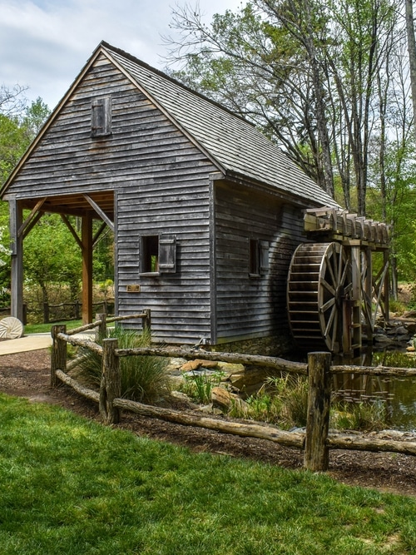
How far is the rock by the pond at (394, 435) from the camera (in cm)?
611.7
